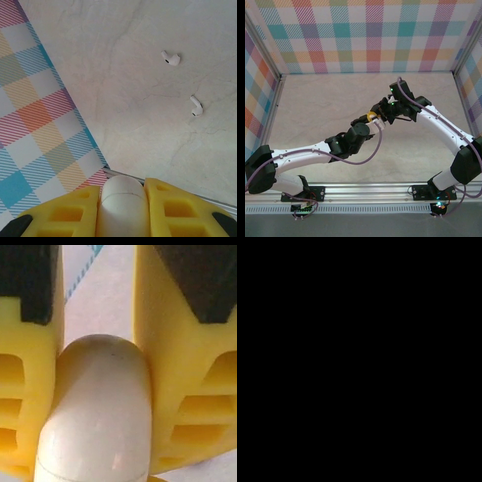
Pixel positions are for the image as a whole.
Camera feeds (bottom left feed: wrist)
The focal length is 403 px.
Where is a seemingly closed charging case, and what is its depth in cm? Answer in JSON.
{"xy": [92, 479], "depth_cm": 6.3}
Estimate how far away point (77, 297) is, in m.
0.590
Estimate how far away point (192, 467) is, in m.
0.327
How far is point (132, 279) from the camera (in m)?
0.509
